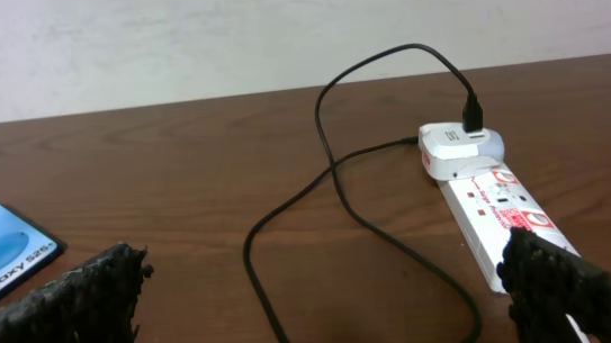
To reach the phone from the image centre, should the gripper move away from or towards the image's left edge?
towards

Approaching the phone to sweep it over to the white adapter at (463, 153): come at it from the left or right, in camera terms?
left

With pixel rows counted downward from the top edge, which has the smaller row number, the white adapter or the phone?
the white adapter

